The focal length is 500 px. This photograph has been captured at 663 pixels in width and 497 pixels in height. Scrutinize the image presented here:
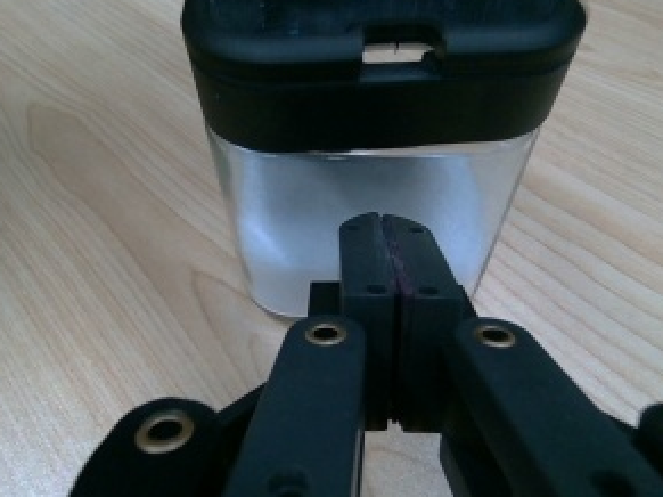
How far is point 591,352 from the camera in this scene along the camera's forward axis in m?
0.139

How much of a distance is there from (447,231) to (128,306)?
3.92 inches

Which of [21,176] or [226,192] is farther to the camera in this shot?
[21,176]

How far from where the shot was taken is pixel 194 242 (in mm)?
166

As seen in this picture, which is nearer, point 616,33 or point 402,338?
point 402,338

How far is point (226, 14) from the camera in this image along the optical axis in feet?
0.298

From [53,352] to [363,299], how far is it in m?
0.107

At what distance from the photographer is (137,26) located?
26.3 cm

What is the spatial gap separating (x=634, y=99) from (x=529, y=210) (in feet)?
0.310

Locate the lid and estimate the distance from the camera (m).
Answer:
(381, 35), 0.085 m

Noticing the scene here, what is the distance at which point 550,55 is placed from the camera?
0.264 feet

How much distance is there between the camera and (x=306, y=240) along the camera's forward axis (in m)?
0.119

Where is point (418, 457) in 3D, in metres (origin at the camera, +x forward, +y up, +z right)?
(0.121, -0.051, 0.021)

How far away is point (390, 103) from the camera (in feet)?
0.277

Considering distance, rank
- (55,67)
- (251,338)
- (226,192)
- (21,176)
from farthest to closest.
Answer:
1. (55,67)
2. (21,176)
3. (251,338)
4. (226,192)

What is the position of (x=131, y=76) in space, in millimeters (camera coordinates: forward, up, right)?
(232, 81, -94)

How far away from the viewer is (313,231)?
0.112 m

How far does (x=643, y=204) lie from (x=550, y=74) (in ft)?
0.393
